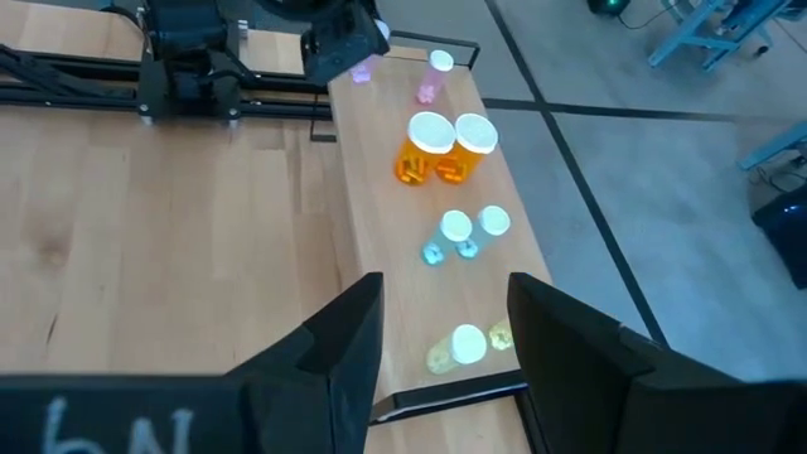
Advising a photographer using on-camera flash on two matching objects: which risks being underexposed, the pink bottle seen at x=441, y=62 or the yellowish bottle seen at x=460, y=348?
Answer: the pink bottle
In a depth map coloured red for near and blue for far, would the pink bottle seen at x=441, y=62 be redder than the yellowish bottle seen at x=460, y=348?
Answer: no
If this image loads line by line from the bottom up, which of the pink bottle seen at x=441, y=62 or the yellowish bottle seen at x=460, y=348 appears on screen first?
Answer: the yellowish bottle
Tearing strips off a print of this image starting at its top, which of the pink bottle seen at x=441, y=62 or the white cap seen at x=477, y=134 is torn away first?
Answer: the pink bottle
